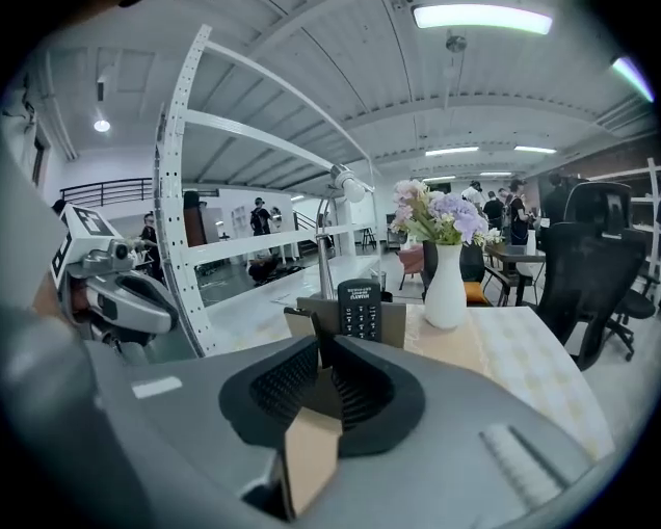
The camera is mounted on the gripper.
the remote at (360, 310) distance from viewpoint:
6.9 inches.
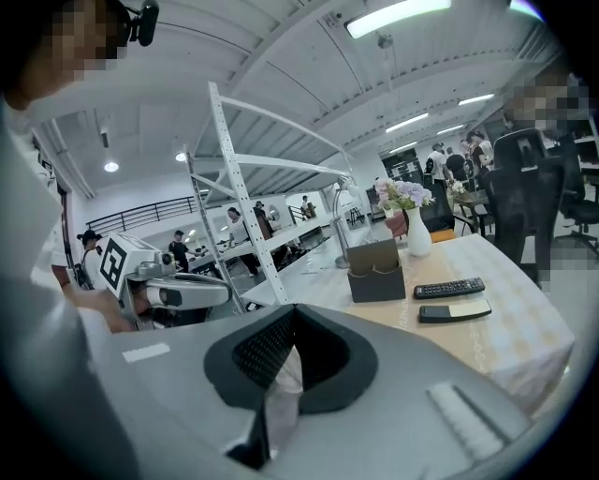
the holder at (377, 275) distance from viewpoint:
14.5 inches.
